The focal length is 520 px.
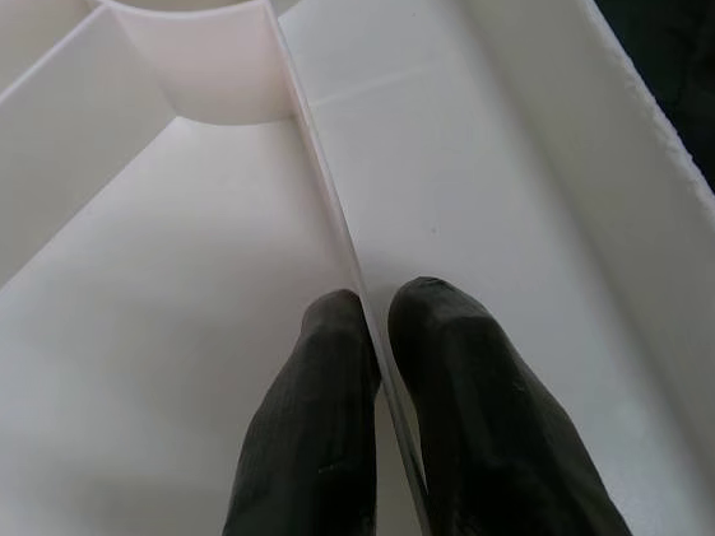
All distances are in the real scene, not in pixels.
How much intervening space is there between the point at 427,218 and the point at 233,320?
0.050 meters

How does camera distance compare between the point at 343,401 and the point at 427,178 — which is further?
the point at 427,178

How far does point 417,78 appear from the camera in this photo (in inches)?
5.16

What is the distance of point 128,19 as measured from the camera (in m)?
0.117

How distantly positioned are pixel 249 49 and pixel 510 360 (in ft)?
0.320

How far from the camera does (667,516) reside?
93 mm

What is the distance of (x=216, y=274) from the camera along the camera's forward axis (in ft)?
0.409

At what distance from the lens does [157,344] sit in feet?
0.371

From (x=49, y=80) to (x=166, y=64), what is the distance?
2.7 centimetres

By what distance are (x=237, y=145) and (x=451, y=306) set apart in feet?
0.263

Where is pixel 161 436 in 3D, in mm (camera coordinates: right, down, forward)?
(-38, 33, 100)

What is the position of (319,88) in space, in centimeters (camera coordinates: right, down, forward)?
(-1.0, -4.5, 12.9)

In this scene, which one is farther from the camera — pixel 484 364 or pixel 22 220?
pixel 22 220

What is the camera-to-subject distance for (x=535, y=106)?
0.119 m

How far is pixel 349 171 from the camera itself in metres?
0.121

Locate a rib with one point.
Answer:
(312, 155)

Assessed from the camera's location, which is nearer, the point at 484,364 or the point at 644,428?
the point at 484,364

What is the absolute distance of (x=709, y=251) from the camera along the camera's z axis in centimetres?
8.1
